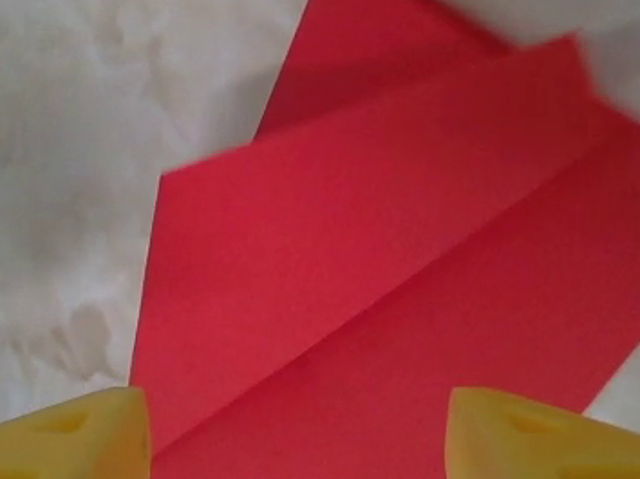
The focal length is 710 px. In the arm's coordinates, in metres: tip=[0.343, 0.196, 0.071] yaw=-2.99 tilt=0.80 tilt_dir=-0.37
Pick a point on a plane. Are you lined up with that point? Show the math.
Plane: at (440, 275)
Where the gripper would land if lowered vertically: (504, 314)
Gap right in the image ≈ -0.013 m
Gap up in the image ≈ 0.005 m
Image right, in the arm's axes = (cos(yaw), sin(yaw)) = (cos(-2.99), sin(-2.99)) = (-0.989, -0.151)
Image up, in the arm's axes = (-sin(yaw), cos(yaw)) = (0.151, -0.989)
Move = gap right × image right + gap up × image up = -0.013 × (-0.989, -0.151) + 0.005 × (0.151, -0.989) = (0.014, -0.003) m
Target = tip + move = (0.343, 0.196) + (0.014, -0.003) = (0.357, 0.193) m
Distance to move = √(0.014² + (-0.003)²) = 0.014 m
Lined up (within 0.02 m)? 0.014 < 0.02, so yes
